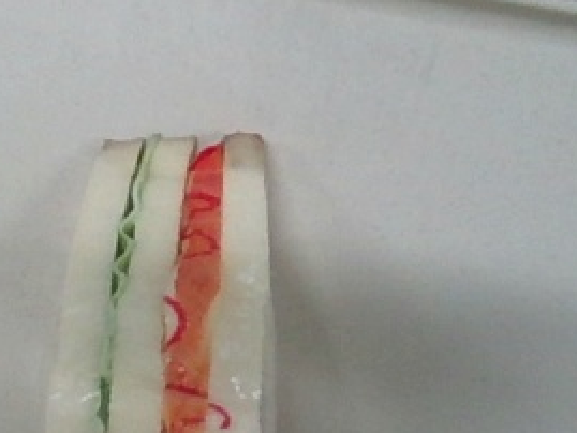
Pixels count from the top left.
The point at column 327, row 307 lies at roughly 25 centimeters from the camera.
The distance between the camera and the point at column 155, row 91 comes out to 24 centimeters.
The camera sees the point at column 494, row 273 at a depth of 25 centimeters.
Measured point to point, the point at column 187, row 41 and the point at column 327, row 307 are 9 centimeters apart.
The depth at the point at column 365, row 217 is 25 centimeters.
